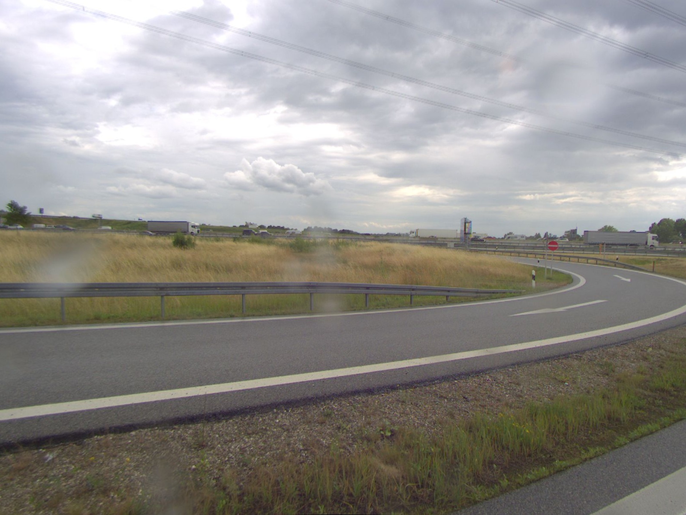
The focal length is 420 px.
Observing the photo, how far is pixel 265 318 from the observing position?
31.6ft

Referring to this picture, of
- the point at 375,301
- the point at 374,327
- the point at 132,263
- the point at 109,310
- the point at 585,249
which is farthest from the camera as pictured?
the point at 585,249

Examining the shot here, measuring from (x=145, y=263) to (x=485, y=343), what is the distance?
17.5m

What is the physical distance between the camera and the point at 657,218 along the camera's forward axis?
30111mm

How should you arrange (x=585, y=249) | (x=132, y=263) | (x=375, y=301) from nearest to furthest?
(x=375, y=301), (x=132, y=263), (x=585, y=249)

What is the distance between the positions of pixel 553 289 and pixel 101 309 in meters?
18.2

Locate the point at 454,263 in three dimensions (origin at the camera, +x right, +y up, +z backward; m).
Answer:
(8.11, -0.40, -30.66)

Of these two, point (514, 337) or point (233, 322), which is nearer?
point (514, 337)

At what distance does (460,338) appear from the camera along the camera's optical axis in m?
7.26

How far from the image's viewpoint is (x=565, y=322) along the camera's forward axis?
30.7 ft

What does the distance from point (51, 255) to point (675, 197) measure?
1502 inches

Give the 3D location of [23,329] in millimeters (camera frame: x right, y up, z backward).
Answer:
(-5750, -1253, -7573)

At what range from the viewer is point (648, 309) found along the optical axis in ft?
38.6

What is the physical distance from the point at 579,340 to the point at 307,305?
23.7 feet

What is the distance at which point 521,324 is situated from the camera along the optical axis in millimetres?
9078

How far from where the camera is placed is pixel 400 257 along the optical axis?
3205 centimetres

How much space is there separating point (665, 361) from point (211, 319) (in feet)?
26.8

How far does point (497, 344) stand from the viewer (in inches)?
269

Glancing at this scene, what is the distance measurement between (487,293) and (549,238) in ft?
62.6

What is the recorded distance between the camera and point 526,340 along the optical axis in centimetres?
716

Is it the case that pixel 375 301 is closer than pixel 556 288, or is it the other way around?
pixel 375 301

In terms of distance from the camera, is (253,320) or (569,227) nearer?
(253,320)

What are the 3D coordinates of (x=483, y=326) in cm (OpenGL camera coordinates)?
(288, -136, -864)
